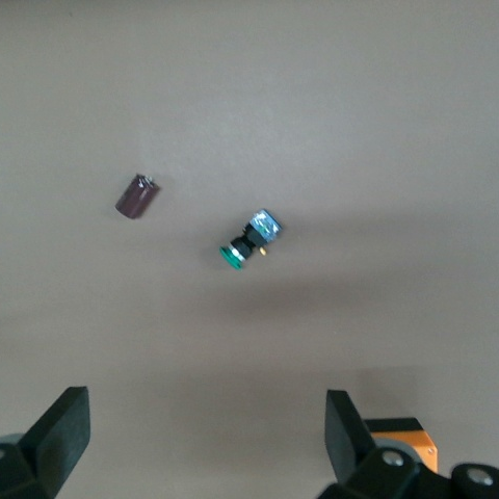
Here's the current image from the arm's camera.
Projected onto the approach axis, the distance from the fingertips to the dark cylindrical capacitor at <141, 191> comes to 34.4cm.
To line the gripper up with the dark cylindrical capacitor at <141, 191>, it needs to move 10.3cm left.
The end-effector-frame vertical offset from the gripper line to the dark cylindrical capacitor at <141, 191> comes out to 9.4cm up.
